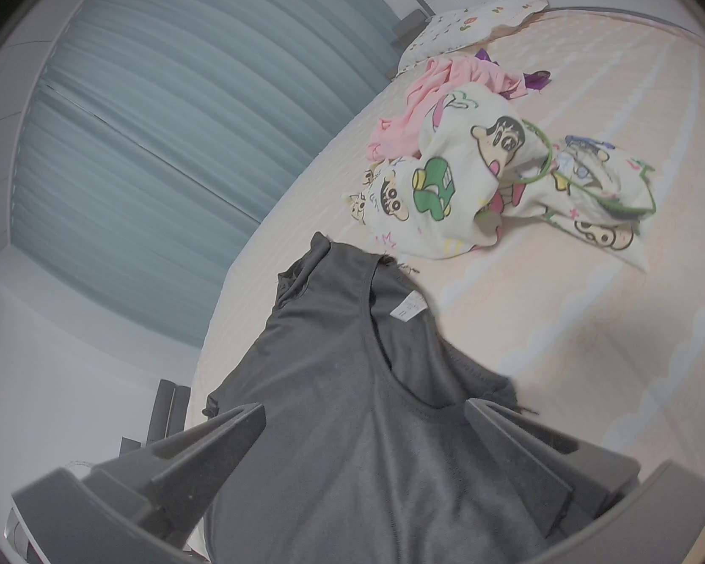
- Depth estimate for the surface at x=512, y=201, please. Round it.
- 5 inches
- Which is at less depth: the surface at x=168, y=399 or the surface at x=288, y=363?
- the surface at x=288, y=363
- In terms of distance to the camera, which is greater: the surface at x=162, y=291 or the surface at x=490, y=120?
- the surface at x=162, y=291
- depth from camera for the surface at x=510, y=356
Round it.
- 5 inches
